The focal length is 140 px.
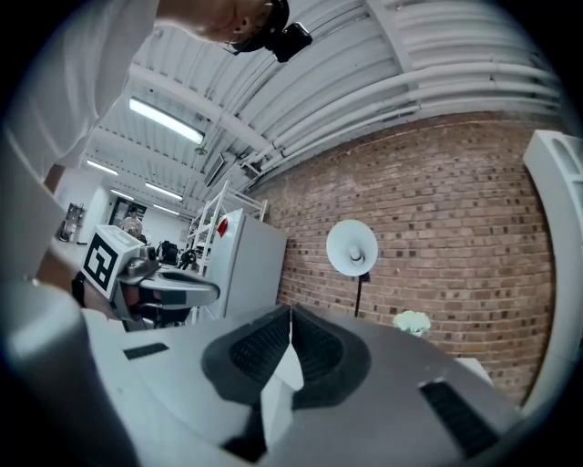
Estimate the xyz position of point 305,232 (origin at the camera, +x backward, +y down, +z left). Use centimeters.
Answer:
(-130.2, -1.7, -12.8)

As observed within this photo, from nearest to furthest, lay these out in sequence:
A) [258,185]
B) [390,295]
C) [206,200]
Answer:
[390,295] → [258,185] → [206,200]

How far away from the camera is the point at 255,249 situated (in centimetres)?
106.8

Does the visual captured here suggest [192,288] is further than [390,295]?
No

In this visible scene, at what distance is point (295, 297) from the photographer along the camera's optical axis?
1153 mm

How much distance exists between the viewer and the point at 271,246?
1193 millimetres

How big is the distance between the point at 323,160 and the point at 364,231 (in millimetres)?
1389

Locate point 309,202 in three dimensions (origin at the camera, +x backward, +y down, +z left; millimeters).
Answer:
(-1390, -320, -176)

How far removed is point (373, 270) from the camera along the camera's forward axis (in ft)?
2.66

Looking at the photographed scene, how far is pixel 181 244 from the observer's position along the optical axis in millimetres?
5220

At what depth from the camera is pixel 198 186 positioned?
3.25m

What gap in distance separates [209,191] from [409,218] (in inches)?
166.68

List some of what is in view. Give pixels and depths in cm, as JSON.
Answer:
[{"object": "head face-on", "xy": [352, 246], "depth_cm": 39.6}]

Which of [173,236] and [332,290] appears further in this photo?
[173,236]

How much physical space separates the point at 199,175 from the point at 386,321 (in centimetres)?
394.5

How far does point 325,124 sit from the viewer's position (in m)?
1.20

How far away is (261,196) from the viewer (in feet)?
6.99

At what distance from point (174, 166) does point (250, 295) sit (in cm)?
345.6
